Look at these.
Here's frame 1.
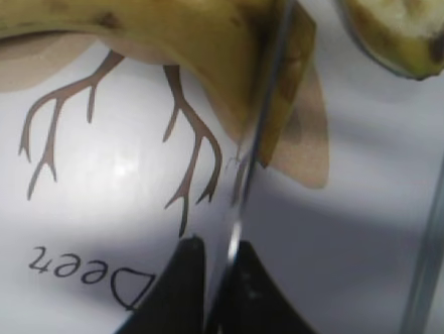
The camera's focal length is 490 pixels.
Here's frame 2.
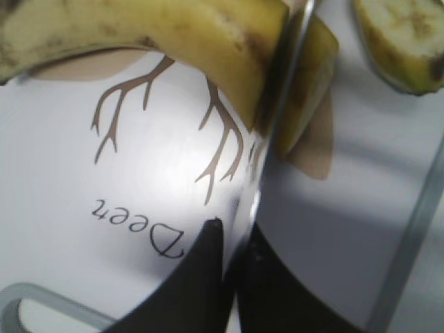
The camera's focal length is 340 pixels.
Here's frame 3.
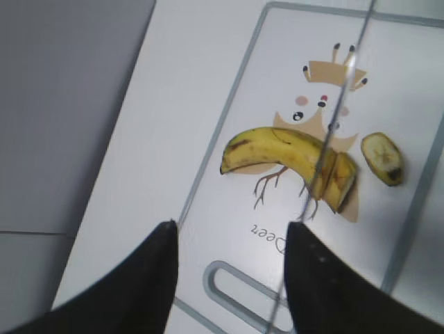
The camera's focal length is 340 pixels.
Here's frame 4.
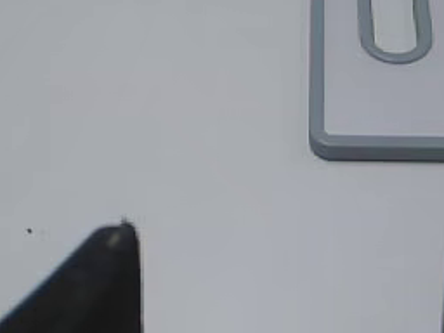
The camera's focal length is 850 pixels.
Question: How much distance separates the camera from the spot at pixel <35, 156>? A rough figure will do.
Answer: 45 centimetres.

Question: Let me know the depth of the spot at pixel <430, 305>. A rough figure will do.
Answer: 38 centimetres.

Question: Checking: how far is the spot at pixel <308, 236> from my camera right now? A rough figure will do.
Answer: 41 centimetres.

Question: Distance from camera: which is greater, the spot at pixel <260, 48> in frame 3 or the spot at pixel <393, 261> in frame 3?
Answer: The spot at pixel <260, 48> in frame 3.

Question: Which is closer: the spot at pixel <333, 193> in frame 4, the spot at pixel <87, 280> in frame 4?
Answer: The spot at pixel <87, 280> in frame 4.

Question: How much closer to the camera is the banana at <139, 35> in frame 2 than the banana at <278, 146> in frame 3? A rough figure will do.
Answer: 21 centimetres.

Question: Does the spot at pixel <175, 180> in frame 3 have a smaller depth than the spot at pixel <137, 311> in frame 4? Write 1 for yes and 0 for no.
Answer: 0

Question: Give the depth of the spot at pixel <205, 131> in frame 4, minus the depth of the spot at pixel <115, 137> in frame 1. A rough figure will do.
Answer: 28 centimetres.

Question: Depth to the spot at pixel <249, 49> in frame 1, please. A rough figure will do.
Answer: 14 centimetres.

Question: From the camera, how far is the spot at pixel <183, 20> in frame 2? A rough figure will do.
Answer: 12 centimetres.

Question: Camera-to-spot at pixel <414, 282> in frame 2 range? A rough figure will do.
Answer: 15 centimetres.

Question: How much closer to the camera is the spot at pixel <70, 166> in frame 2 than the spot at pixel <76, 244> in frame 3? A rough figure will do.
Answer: 32 centimetres.

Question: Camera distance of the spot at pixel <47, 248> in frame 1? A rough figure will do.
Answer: 17 centimetres.

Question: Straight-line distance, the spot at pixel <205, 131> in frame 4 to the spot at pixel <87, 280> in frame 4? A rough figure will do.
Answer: 35 centimetres.

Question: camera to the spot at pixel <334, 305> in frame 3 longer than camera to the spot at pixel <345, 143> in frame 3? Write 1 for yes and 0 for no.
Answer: 0

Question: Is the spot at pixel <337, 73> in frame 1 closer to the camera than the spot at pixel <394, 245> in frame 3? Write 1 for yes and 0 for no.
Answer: 1

